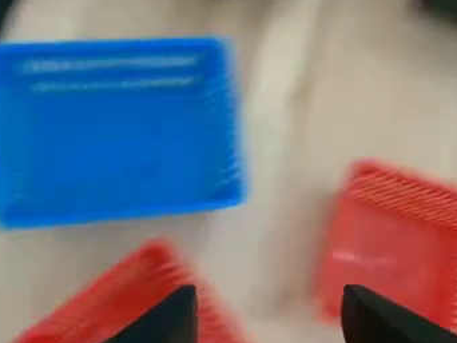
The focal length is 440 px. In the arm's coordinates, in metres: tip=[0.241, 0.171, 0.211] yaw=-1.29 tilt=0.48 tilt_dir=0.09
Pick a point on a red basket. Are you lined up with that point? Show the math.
Red basket: at (434, 246)
Going straight down, the gripper lands at: (212, 287)
Offset right in the image: about 0.186 m
Offset up in the image: about 0.033 m
Image right, in the arm's axes = (cos(yaw), sin(yaw)) = (cos(-1.29), sin(-1.29)) = (0.277, -0.961)
Image up, in the arm's axes = (-sin(yaw), cos(yaw)) = (0.961, 0.277)
Move = offset right * image right + offset up * image up = 0.186 * (0.277, -0.961) + 0.033 * (0.961, 0.277) = (0.083, -0.170) m
Target = tip + move = (0.241, 0.171) + (0.083, -0.170) = (0.324, 0.001) m
Distance to move = sqrt(0.083^2 + (-0.170)^2) = 0.189 m
Lined up (within 0.02 m)? 0.189 >= 0.02, so no
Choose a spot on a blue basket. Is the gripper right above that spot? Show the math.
Blue basket: at (114, 147)
Going straight down, the gripper lands at: (212, 287)
Offset right in the image: about -0.075 m
Offset up in the image: about 0.104 m
Image right, in the arm's axes = (cos(yaw), sin(yaw)) = (cos(-1.29), sin(-1.29)) = (0.277, -0.961)
Image up, in the arm's axes = (-sin(yaw), cos(yaw)) = (0.961, 0.277)
Move = offset right * image right + offset up * image up = -0.075 * (0.277, -0.961) + 0.104 * (0.961, 0.277) = (0.079, 0.101) m
Target = tip + move = (0.241, 0.171) + (0.079, 0.101) = (0.320, 0.272) m
Distance to move = sqrt(0.079^2 + 0.101^2) = 0.128 m
Lined up (within 0.02 m)? 0.128 >= 0.02, so no
